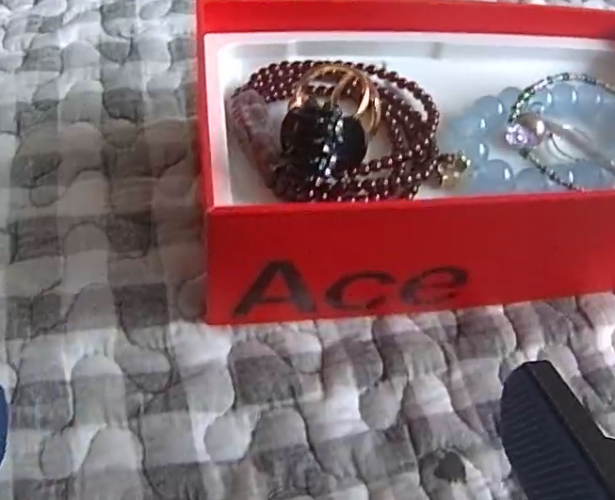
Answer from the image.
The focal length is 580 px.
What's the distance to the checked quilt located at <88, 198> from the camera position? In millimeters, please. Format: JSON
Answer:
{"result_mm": 235}
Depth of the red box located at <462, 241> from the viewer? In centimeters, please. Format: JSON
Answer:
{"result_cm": 19.4}
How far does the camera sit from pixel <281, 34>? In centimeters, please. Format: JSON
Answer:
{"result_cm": 23.3}
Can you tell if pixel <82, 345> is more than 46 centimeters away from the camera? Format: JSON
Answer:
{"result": false}
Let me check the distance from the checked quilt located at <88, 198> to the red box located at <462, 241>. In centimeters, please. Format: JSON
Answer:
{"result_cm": 12.9}
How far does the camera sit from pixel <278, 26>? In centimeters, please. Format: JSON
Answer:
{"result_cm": 23.2}
